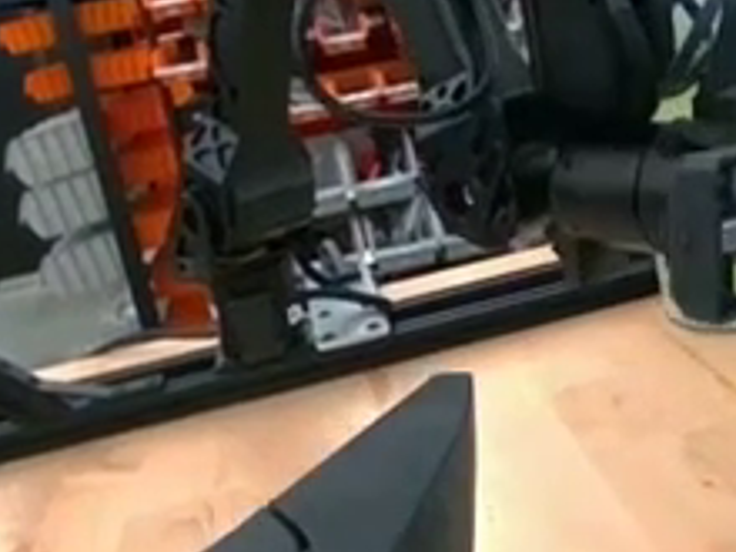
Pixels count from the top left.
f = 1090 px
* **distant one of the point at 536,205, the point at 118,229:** the point at 118,229
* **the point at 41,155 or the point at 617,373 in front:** the point at 617,373
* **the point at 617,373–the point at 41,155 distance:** 2.44 m
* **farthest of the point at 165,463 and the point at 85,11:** the point at 85,11
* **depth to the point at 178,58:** 2.38 m
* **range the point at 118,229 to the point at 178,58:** 0.52 m
